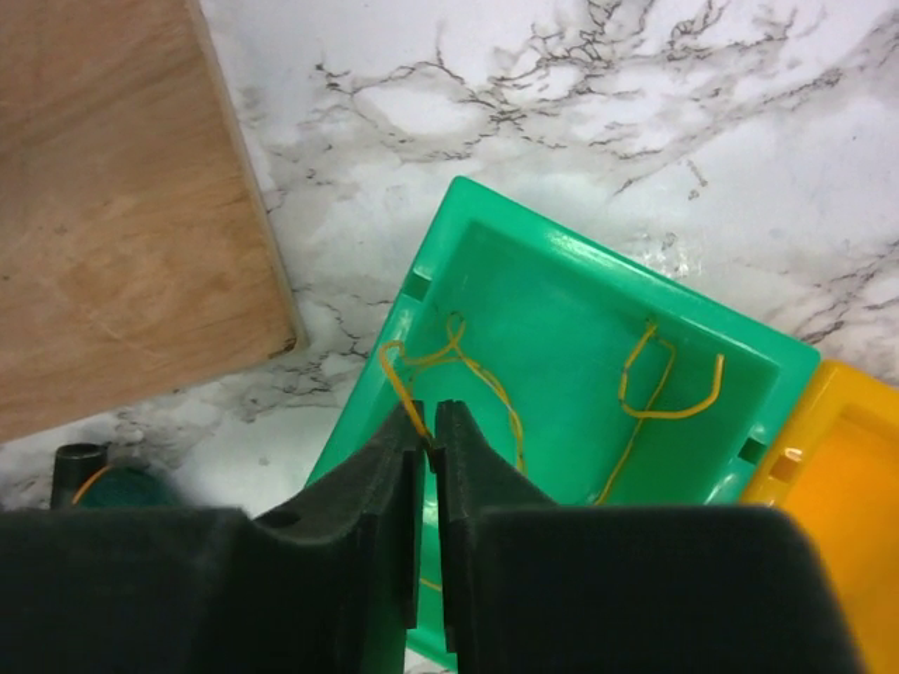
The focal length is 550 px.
(1) Give me the range from the camera to the yellow bin near [829, 471].
(A) 13.6 inches
(B) 9.3 inches
Solution: (B)
(2) What lateral correction lines the TCP up with the yellow bin near [829, 471]?
(A) 6.6 inches to the left
(B) 6.6 inches to the right
Solution: (B)
